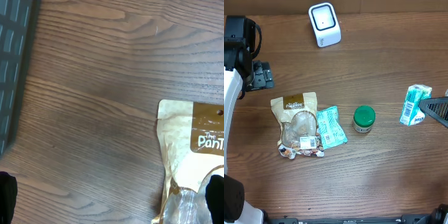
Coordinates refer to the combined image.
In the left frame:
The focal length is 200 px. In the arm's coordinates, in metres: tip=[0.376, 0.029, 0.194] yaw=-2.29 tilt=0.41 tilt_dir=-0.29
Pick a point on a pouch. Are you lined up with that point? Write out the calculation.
Pouch: at (220, 143)
Going straight down, the gripper lands at: (133, 124)
Error right in the image ≈ 0.108 m
Error up in the image ≈ -0.016 m
Image right, in the arm's axes = (cos(yaw), sin(yaw)) = (cos(-2.29), sin(-2.29)) = (-0.659, -0.752)
Image up, in the arm's axes = (-sin(yaw), cos(yaw)) = (0.752, -0.659)
Move = error right × image right + error up × image up = 0.108 × (-0.659, -0.752) + (-0.016) × (0.752, -0.659) = (-0.083, -0.071) m
Target = tip + move = (0.376, 0.029) + (-0.083, -0.071) = (0.293, -0.042) m
Distance to move = √((-0.083)² + (-0.071)²) = 0.109 m
Lined up (within 0.02 m)? 0.109 ≥ 0.02, so no
